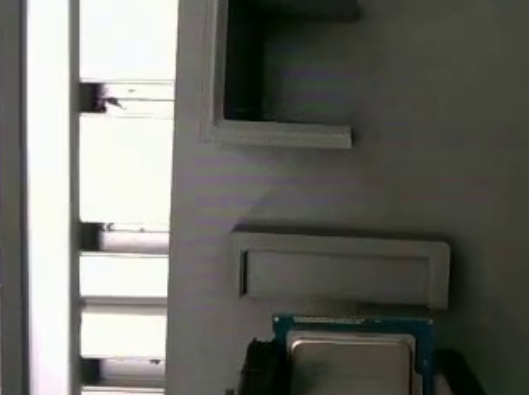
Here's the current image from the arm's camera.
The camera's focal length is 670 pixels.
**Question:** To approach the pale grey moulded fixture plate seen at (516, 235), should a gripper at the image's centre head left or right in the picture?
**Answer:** right

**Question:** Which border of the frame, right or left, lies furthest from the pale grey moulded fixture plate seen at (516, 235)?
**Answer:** left

